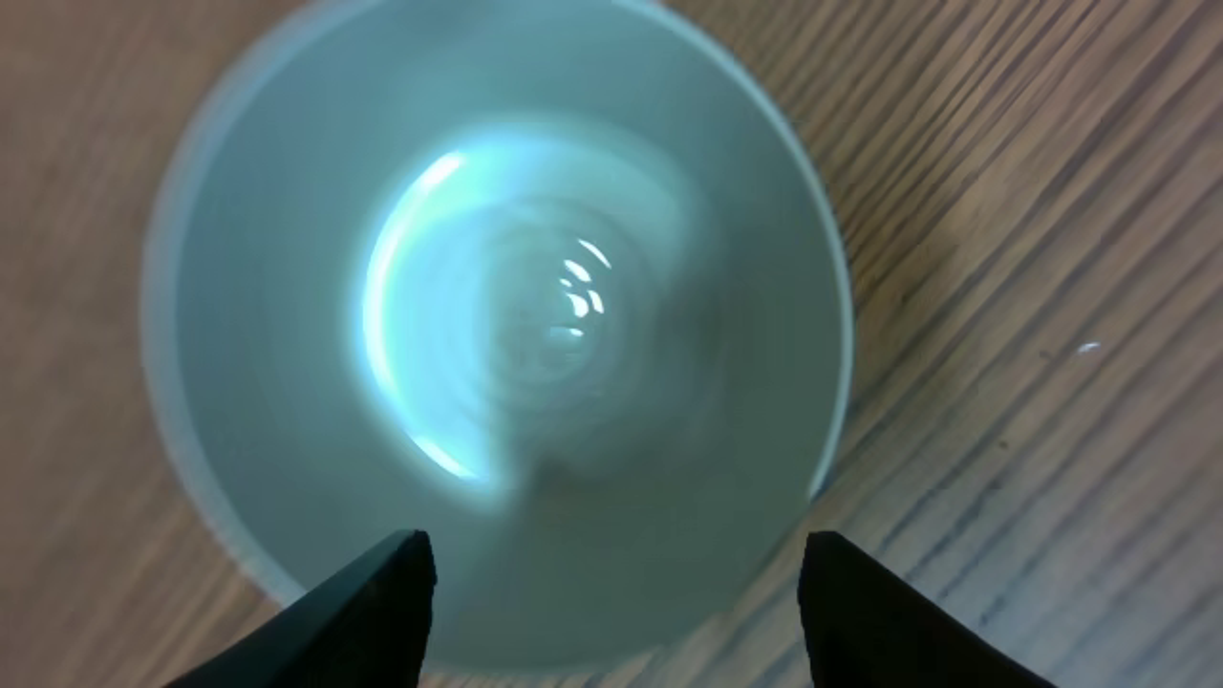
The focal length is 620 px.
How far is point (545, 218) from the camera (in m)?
0.145
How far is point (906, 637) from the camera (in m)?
0.063
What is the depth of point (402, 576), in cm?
8.4
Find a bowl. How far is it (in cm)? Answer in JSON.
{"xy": [499, 318], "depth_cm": 14.9}
